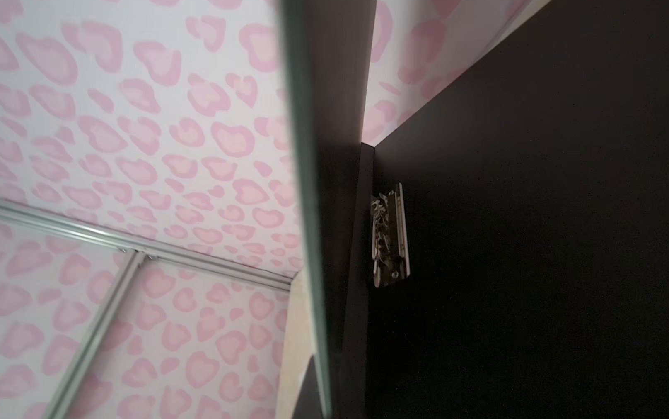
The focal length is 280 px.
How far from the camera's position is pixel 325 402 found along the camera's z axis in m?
0.068

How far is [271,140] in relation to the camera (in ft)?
1.525

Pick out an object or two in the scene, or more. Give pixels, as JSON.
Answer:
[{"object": "metal spine clip", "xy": [391, 238]}]

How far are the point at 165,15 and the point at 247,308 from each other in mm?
627

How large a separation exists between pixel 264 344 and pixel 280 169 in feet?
1.506

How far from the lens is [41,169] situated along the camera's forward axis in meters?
0.529

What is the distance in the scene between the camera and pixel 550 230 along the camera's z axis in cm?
10.3

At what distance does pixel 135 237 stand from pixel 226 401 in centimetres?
42.9

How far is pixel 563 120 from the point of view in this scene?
121 mm

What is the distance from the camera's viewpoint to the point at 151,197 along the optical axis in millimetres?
579

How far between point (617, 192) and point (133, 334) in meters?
0.791

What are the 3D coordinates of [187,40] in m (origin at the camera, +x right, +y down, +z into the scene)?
(-0.192, -0.206, 0.357)

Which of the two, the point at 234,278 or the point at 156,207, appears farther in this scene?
the point at 234,278

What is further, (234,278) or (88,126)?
(234,278)

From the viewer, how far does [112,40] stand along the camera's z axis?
1.183 feet

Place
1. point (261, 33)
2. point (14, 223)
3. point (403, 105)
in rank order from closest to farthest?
point (261, 33)
point (403, 105)
point (14, 223)

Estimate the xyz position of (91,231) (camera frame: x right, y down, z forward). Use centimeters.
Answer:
(-57.7, 4.9, 63.9)

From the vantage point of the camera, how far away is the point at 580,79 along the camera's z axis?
0.410 feet
